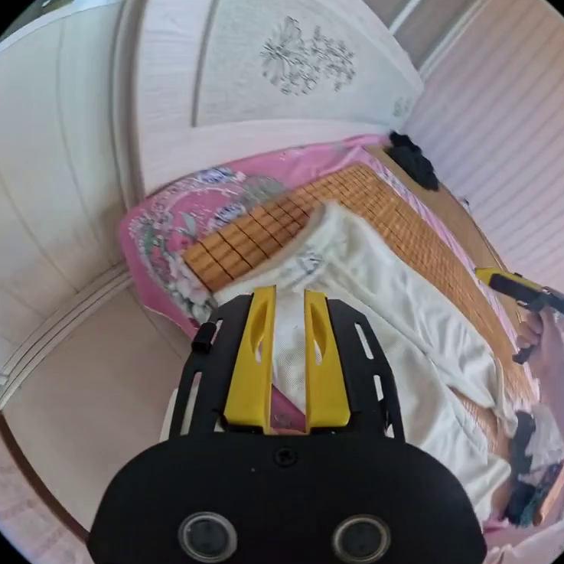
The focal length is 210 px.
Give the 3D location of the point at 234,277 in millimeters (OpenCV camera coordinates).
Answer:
(-69, -7, 311)

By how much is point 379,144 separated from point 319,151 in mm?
698

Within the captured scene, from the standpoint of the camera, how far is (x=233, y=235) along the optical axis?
13.49 inches

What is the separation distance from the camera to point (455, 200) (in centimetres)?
123.2

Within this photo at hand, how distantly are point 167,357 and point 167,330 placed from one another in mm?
94

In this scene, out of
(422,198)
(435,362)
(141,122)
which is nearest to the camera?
(141,122)

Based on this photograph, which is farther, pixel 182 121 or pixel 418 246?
pixel 418 246

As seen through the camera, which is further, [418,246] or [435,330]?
[418,246]

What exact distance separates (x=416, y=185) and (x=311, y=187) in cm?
81.3

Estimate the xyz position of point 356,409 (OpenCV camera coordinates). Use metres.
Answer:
(0.024, 0.041, 0.059)

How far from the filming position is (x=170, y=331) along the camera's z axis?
670 mm

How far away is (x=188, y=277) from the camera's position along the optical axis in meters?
0.297

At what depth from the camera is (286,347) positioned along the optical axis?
0.921ft

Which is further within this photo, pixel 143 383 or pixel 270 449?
pixel 143 383

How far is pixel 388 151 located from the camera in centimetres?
99.6

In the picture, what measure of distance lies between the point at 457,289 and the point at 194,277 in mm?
770

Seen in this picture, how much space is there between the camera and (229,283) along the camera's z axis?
0.302m

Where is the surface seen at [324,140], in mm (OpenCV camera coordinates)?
(144, -511, 669)

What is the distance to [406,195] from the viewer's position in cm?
77.1

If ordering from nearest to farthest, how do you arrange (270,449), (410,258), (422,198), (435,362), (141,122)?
(270,449)
(141,122)
(435,362)
(410,258)
(422,198)

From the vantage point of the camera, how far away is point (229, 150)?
0.409 meters

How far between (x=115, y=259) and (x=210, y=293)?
546mm

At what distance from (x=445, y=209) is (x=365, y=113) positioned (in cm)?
71.3
